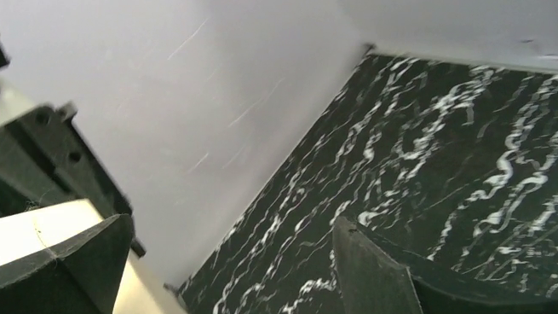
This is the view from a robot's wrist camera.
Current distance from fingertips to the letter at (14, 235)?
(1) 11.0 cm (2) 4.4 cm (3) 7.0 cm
1

